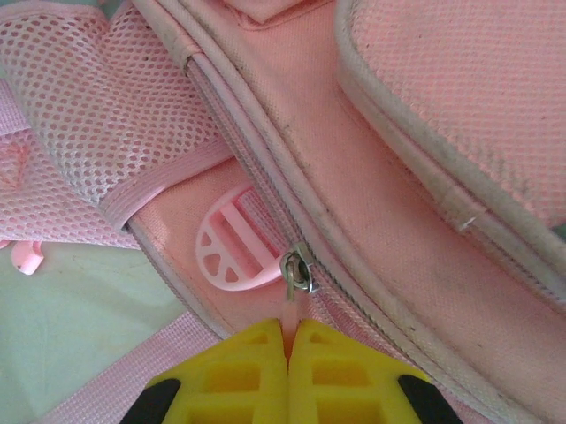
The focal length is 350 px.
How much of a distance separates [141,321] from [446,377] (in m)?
0.123

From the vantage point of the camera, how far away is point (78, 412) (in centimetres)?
14.3

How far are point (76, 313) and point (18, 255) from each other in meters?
0.036

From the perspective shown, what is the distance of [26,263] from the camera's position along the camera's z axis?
0.492 ft

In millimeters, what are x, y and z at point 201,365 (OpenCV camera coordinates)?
(-16, 31, 69)

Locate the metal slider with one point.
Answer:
(299, 269)

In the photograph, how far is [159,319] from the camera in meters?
0.154

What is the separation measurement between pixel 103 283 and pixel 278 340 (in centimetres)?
11.0

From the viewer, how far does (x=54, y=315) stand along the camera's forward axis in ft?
0.490

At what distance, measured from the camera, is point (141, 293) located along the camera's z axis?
155 millimetres

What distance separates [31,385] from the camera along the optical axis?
0.144 m

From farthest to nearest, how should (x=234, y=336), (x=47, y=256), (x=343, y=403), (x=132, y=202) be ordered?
(x=47, y=256) > (x=132, y=202) > (x=234, y=336) > (x=343, y=403)

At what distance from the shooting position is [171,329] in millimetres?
153

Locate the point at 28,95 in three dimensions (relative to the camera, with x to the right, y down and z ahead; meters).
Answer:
(-0.090, -0.041, 0.121)

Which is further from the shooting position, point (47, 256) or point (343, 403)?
point (47, 256)

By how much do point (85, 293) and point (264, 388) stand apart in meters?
0.125

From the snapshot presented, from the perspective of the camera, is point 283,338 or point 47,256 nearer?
point 283,338

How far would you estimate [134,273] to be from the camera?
6.16 inches
